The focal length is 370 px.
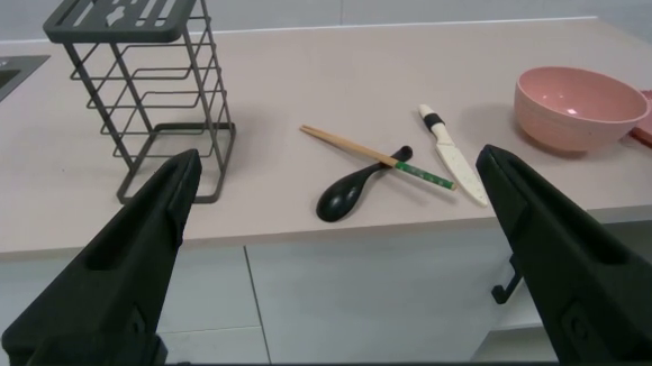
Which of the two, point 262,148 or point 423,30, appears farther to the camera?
point 423,30

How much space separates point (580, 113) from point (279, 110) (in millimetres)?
436

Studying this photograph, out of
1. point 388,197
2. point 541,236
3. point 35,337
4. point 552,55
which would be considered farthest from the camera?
point 552,55

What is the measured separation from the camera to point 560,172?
0.468 meters

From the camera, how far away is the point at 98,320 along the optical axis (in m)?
0.066

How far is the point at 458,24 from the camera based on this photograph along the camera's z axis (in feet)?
2.854

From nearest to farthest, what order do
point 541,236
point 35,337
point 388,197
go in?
1. point 35,337
2. point 541,236
3. point 388,197

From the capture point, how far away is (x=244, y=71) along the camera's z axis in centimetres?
67.8

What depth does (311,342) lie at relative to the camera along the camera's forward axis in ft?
1.979

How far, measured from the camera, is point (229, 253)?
42.1 centimetres

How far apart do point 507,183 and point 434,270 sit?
0.400m

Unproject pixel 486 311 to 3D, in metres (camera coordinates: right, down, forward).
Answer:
(0.251, 0.202, 0.584)

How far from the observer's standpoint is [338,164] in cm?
47.5

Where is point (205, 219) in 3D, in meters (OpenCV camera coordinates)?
(-0.134, 0.040, 0.403)

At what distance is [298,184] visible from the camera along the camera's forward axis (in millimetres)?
445

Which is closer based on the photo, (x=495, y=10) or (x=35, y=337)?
(x=35, y=337)

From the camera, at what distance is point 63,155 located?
491 mm

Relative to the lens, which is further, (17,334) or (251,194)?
(251,194)

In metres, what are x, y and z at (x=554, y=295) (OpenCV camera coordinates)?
(0.056, 0.028, 0.091)

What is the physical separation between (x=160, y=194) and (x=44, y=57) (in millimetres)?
835

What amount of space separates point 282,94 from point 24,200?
1.248 ft

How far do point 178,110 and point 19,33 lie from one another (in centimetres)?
53.3

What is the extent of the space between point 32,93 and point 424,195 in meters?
0.663
